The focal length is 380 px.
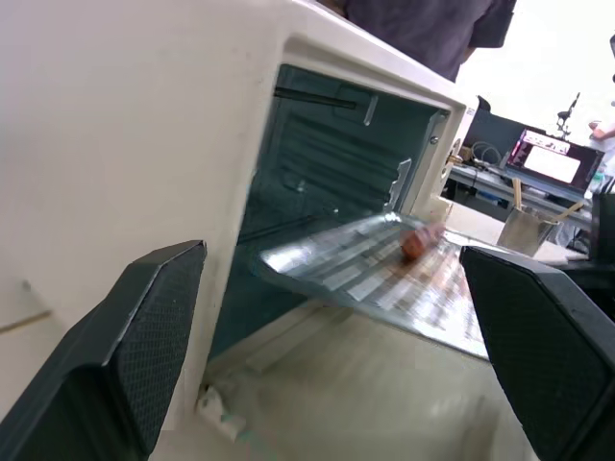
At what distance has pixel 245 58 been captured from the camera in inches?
4.64

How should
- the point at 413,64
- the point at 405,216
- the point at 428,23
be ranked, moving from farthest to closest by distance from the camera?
1. the point at 428,23
2. the point at 405,216
3. the point at 413,64

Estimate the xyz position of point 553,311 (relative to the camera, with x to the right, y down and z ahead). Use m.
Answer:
(0.045, 0.015, 0.068)

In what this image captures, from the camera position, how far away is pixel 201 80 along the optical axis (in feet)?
0.412

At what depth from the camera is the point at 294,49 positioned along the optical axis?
0.122m

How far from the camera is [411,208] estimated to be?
43.4cm

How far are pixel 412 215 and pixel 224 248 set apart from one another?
32.6 cm

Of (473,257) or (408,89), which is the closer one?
(473,257)

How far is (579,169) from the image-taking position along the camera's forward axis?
4.434 ft

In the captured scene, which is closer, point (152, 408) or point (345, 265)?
point (152, 408)

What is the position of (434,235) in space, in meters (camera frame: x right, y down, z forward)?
(0.108, 0.003, 0.322)

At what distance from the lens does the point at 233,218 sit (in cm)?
13.2

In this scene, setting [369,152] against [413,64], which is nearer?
[413,64]

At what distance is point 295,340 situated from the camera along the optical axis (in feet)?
0.890

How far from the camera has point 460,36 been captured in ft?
3.167

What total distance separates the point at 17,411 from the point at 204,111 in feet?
0.328

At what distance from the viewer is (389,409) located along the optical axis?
0.242 metres

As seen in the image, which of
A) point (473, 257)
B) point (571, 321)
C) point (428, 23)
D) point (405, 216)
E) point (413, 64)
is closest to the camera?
point (571, 321)

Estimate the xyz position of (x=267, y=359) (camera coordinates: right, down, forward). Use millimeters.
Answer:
(-26, 83, 245)

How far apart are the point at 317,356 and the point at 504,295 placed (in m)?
0.198

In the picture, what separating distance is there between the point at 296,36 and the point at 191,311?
0.088m

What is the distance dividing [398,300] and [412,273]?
4.7 cm

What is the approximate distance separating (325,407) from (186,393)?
9.2 centimetres
